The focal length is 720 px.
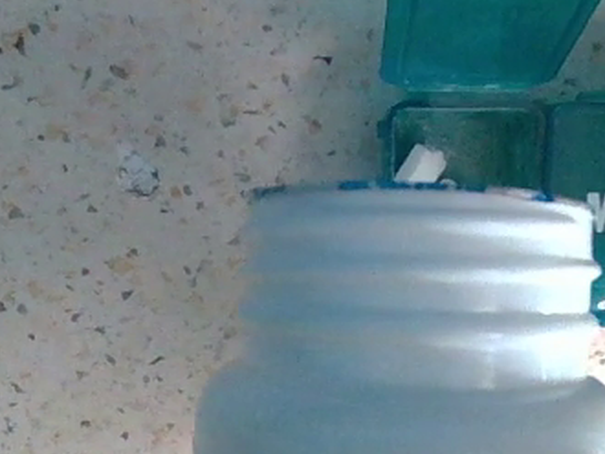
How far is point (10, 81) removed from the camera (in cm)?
14.6

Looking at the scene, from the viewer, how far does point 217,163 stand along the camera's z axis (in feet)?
0.478

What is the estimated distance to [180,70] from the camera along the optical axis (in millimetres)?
143

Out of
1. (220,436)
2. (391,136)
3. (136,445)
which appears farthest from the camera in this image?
(136,445)

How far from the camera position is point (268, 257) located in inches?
2.38

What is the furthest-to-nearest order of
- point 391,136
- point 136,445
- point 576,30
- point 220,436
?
1. point 136,445
2. point 391,136
3. point 576,30
4. point 220,436

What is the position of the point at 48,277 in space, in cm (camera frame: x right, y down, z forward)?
(-5.1, 1.1, 15.1)

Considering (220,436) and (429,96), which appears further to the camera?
(429,96)

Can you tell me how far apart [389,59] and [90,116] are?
62 mm

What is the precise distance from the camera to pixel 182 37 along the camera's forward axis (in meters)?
0.143

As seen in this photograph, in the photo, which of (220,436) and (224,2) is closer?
(220,436)

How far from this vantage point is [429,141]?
131 mm

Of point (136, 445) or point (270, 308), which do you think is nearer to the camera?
point (270, 308)

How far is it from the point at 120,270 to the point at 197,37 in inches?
1.92

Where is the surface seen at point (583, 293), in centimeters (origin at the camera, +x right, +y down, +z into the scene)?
(2.5, 0.6, 6.0)

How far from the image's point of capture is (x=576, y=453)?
0.175 ft

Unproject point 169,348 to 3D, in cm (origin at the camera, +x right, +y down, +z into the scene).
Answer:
(-2.8, 2.6, 15.2)

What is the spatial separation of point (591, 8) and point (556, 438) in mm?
68

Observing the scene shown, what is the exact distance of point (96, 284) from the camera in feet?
0.495

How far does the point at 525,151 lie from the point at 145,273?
0.079m

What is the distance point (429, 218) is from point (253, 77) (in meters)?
0.095

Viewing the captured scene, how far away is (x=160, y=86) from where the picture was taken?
14.4 centimetres
